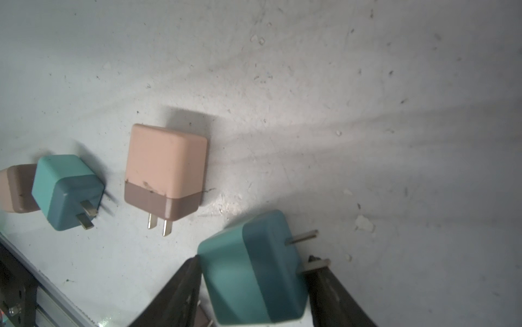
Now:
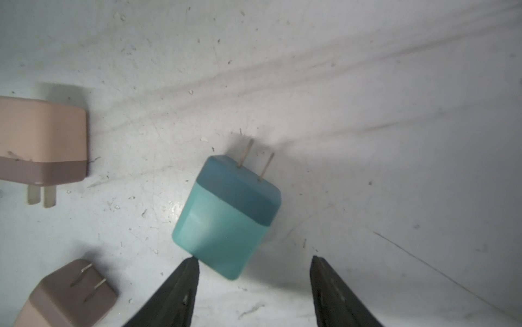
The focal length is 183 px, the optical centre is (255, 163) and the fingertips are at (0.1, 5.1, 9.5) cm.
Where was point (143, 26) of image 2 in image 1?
[285, 51]
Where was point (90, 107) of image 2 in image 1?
[211, 135]
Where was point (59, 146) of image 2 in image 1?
[187, 181]
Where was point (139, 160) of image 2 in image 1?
[258, 200]
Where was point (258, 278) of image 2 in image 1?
out of view
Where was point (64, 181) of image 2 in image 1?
[185, 215]
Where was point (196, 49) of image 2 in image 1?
[354, 82]
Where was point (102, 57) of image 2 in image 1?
[231, 84]
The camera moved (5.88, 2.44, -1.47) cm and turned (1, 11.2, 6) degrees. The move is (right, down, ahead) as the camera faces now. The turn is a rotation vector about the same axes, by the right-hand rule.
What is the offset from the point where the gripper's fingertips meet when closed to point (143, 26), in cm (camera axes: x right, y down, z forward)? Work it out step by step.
Match in image 1: (285, 51)
Lens distortion: small
Corrected for the turn = (285, 51) rotated by (-1, -11.2, -6) degrees = (237, 55)
Parallax in x = 237 - 143 = 94 px
Pixels from centre = 237 - 255 = -18 px
Depth = (focal length · move right - pixels from centre · move ahead) / parallax = (183 · 5.88 - (-18) · (-1.47)) / 94 = (1076.04 - 26.46) / 94 = 1049.58 / 94 = 11.2 cm
Right of the camera ≈ -6.9 cm
Down from the camera ≈ -7.8 cm
Offset = (right, down, depth) - fingertips = (-6.9, -7.8, 11.2) - (0.1, 5.1, 9.5) = (-7.0, -12.9, 1.7) cm
Is that point where the fingertips would close? no
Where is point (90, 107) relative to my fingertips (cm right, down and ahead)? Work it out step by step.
Match in image 1: (211, 135)
Lens distortion: small
Corrected for the turn = (211, 135) rotated by (-1, -11.2, -6) degrees = (168, 143)
Parallax in x = 168 - 90 = 78 px
Pixels from centre = 168 - 255 = -87 px
Depth = (focal length · move right - pixels from centre · move ahead) / parallax = (183 · 5.88 - (-87) · (-1.47)) / 78 = (1076.04 - 127.89) / 78 = 948.15 / 78 = 12.2 cm
Right of the camera ≈ -11.0 cm
Down from the camera ≈ -3.5 cm
Offset = (right, down, depth) - fingertips = (-11.0, -3.5, 12.2) - (0.1, 5.1, 9.5) = (-11.1, -8.6, 2.7) cm
Is that point where the fingertips would close? no
